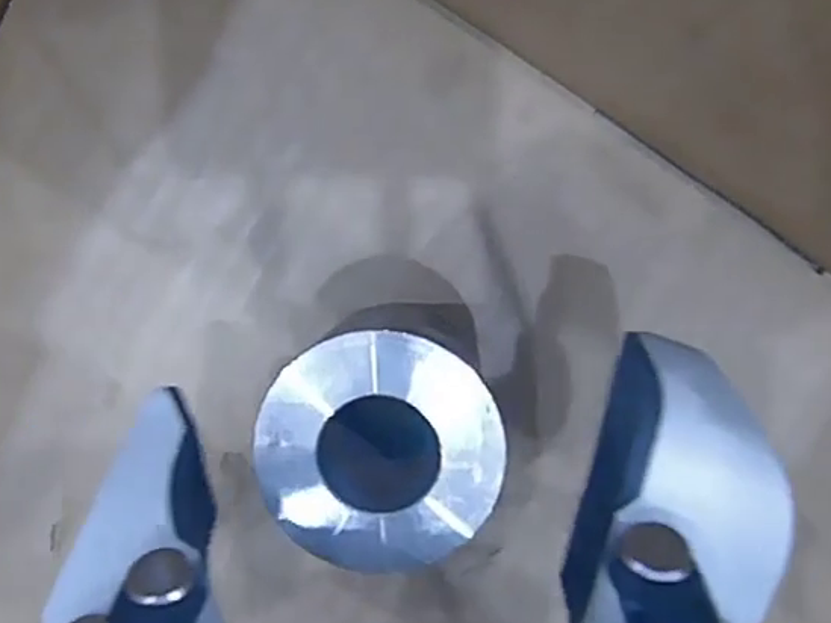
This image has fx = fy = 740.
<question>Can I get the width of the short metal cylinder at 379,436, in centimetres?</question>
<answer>3.8 centimetres</answer>
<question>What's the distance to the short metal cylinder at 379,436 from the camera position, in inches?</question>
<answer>4.6 inches</answer>
